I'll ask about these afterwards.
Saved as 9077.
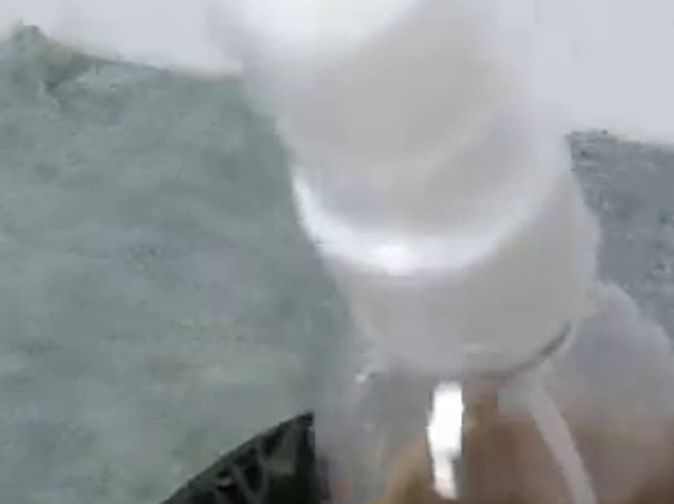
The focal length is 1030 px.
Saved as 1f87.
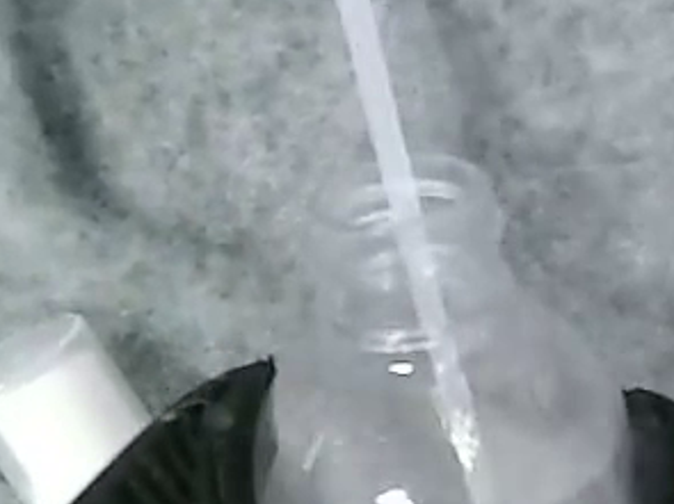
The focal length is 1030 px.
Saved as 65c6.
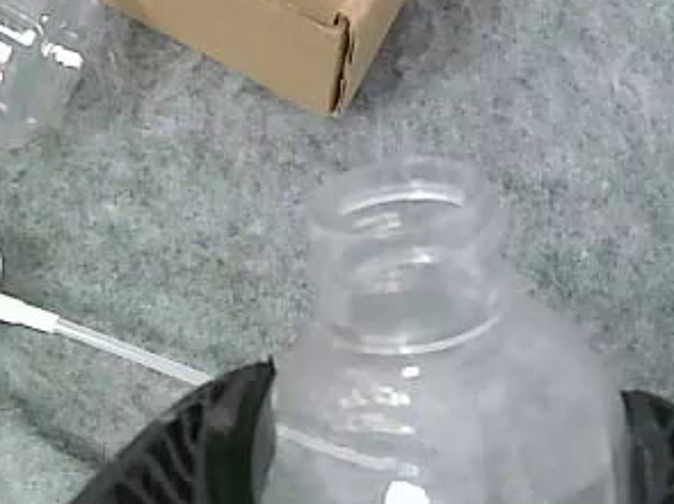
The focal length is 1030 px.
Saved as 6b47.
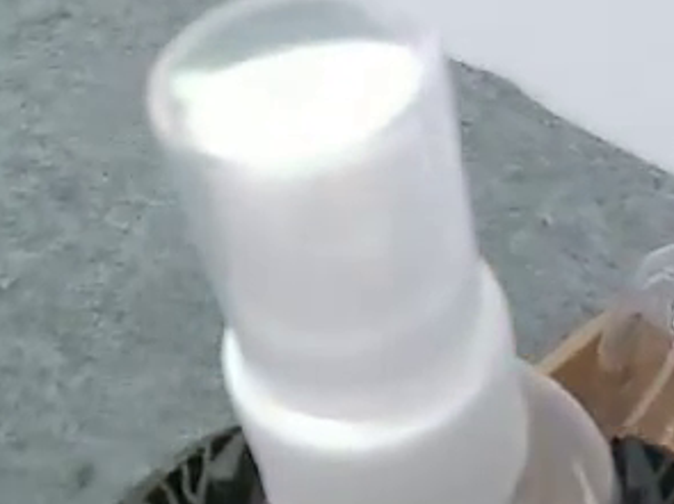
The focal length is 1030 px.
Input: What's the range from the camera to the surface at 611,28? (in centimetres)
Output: It's roughly 44.1 cm from the lens.
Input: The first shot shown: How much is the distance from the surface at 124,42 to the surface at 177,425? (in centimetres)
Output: roughly 26.5 cm
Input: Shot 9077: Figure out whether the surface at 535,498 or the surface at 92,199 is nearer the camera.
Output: The surface at 535,498 sits closer.
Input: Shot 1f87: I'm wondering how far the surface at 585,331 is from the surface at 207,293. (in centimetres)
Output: About 5.0 cm apart.
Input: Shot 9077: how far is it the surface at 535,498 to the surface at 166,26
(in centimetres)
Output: Roughly 41.2 cm.
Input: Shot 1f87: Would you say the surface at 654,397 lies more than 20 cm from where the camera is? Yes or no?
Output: no
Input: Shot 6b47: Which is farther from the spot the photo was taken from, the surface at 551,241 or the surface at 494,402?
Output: The farther one is the surface at 551,241.
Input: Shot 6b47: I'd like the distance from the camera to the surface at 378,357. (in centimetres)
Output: I'd say 9.1 cm.
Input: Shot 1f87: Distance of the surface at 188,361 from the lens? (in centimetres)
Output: The surface at 188,361 sits about 14.0 cm away.
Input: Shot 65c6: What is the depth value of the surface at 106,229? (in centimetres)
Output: Close to 24.1 cm.
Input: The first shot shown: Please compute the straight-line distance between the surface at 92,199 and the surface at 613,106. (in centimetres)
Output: That's roughly 20.1 cm.
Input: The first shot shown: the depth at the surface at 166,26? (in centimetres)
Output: It's 49.1 cm away.
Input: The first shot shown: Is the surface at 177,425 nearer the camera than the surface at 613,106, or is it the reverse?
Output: The surface at 177,425.
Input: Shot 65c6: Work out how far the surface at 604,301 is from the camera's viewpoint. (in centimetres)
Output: Around 24.2 cm.
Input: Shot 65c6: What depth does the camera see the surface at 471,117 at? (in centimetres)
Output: The surface at 471,117 sits about 24.9 cm away.
